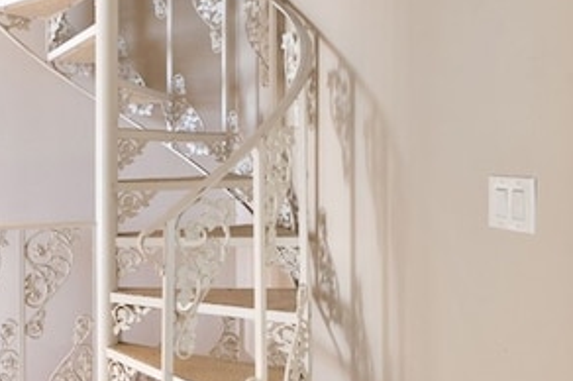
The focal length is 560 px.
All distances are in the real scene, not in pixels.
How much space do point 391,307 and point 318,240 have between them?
536mm

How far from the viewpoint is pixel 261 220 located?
169 centimetres

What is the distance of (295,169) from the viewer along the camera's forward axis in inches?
90.8

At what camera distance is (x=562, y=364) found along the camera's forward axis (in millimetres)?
1293

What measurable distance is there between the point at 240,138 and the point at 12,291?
1588 millimetres

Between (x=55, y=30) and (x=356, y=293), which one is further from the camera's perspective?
(x=55, y=30)

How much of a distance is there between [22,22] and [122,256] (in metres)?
1.39

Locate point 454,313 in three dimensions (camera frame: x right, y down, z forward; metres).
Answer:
(0.42, 0.32, 1.59)

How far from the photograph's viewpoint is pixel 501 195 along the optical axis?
1.42 metres

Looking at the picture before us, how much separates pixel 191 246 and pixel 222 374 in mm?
648

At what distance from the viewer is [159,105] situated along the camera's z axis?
3063mm

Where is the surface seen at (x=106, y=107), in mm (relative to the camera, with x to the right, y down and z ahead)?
(-747, -346, 2210)

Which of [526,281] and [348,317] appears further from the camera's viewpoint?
[348,317]

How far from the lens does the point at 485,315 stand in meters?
1.49

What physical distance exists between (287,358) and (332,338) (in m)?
0.40

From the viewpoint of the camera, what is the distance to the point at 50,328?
3.04 meters

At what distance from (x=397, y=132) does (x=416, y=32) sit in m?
0.30

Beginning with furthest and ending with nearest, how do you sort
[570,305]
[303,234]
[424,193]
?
[303,234] > [424,193] > [570,305]

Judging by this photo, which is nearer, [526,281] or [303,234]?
[526,281]

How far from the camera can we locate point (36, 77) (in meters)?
3.01

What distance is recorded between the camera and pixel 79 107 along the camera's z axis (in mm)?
3114

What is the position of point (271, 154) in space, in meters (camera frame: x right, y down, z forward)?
(-0.06, -0.12, 1.80)

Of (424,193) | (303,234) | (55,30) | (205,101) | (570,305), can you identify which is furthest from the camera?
(205,101)
